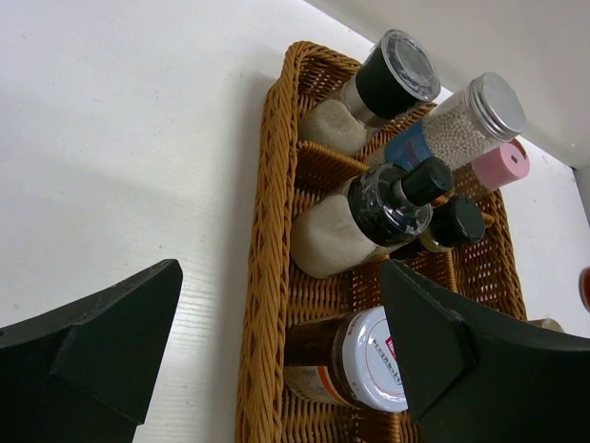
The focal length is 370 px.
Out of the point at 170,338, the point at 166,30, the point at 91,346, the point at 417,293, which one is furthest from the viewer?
the point at 166,30

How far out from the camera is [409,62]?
0.28 metres

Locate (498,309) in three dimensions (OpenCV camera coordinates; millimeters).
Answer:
(217, 94, 394)

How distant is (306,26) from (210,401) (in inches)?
16.97

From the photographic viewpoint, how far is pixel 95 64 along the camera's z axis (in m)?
0.30

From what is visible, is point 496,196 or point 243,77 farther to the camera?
point 496,196

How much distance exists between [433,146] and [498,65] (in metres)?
0.37

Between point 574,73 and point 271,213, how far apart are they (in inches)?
23.68

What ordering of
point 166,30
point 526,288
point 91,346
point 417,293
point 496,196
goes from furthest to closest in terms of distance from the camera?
1. point 526,288
2. point 496,196
3. point 166,30
4. point 417,293
5. point 91,346

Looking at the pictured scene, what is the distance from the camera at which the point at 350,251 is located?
0.898 feet

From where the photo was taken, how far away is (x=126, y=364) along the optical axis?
0.10m

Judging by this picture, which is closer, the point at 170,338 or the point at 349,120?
the point at 170,338

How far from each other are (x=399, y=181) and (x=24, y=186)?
25.0cm

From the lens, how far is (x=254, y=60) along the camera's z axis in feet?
1.30

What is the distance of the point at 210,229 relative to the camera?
302mm

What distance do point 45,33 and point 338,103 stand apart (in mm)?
240

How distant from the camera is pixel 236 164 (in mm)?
338

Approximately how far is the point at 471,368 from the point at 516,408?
14 millimetres

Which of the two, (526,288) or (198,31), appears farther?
(526,288)

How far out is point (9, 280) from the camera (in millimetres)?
222

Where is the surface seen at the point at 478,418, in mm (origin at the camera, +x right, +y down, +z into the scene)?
(36, 38, 72)

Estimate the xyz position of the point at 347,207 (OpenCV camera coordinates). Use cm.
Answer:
(3.6, -1.0, 25.8)

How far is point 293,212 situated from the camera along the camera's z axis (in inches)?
13.52
